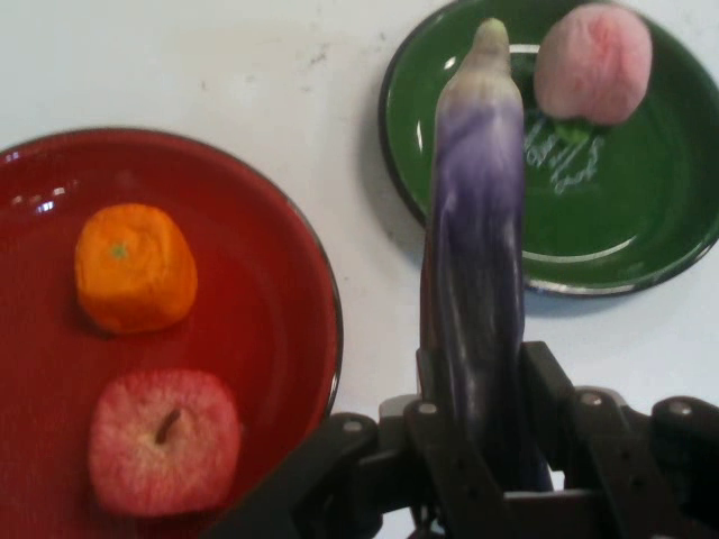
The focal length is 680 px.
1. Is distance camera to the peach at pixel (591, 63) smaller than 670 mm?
Yes
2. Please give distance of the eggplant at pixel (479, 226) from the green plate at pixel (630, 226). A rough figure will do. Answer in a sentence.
The vector from the eggplant at pixel (479, 226) to the green plate at pixel (630, 226) has a length of 280 mm.
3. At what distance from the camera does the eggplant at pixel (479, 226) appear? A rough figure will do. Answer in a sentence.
The scene depth at the eggplant at pixel (479, 226) is 178 mm.
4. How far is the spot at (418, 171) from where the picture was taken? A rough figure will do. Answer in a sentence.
From where the picture was taken, the spot at (418, 171) is about 414 mm away.
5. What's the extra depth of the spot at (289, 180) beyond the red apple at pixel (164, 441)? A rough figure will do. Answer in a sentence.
Behind the red apple at pixel (164, 441), at a greater camera distance, sits the spot at (289, 180), by 122 mm.
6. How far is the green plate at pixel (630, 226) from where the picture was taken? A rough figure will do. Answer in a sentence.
From the viewpoint of this photo, the green plate at pixel (630, 226) is 422 mm away.
